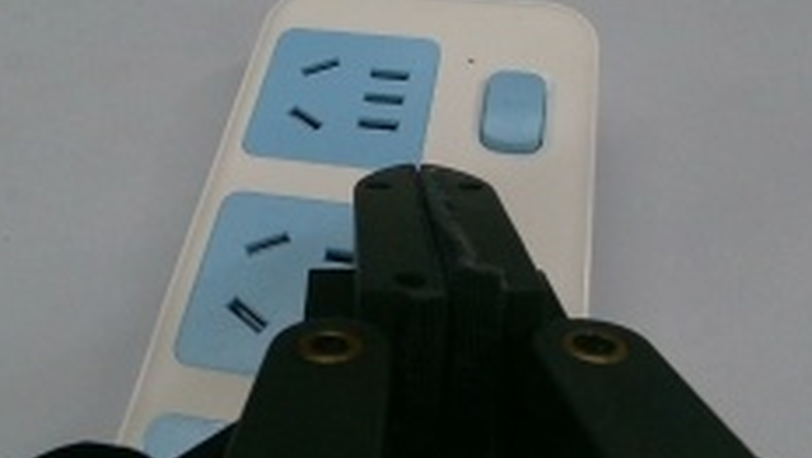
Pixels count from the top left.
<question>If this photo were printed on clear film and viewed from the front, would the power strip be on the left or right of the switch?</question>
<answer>left</answer>
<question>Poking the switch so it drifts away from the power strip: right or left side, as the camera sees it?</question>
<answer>left</answer>
